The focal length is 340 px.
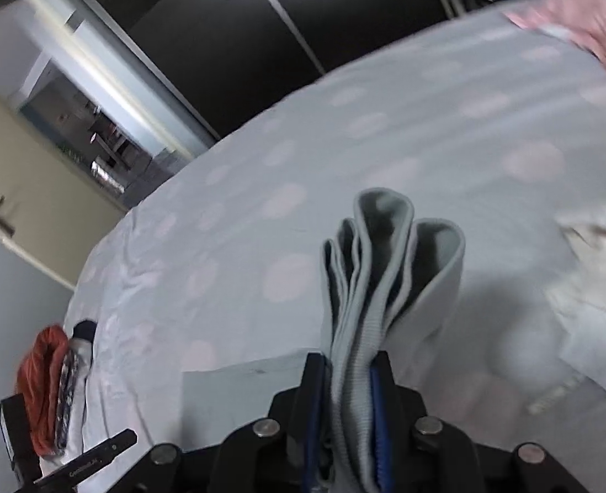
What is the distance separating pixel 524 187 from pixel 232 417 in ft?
1.345

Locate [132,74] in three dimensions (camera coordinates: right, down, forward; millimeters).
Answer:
(-967, -954, 1539)

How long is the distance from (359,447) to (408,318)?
5.4 centimetres

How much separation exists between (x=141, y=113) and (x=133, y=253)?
1410 millimetres

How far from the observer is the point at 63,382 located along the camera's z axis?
0.601m

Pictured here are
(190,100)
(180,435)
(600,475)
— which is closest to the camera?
(600,475)

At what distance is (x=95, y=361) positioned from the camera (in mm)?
653

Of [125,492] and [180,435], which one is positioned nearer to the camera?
[125,492]

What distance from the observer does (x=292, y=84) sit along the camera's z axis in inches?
62.40

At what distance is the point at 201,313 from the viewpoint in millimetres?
491

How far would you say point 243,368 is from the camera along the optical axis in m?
0.383

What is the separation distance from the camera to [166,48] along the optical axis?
1.474 m

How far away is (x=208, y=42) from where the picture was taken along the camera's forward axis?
1.438m

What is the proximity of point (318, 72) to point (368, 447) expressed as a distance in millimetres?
1679

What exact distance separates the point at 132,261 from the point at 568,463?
90.7cm

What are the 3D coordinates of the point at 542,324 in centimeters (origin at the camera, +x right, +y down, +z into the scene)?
(19.2, 6.0, 22.1)

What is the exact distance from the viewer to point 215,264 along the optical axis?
1.767 ft

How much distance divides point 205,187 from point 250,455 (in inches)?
29.16

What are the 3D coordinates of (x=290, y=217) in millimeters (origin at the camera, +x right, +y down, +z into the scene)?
(-18, -42, 490)

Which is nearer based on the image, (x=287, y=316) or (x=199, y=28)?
(x=287, y=316)

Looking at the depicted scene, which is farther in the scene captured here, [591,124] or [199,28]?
[199,28]

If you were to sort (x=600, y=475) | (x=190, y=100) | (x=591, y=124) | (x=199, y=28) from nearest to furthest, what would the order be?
(x=600, y=475)
(x=591, y=124)
(x=199, y=28)
(x=190, y=100)

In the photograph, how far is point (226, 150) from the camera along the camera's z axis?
802 millimetres
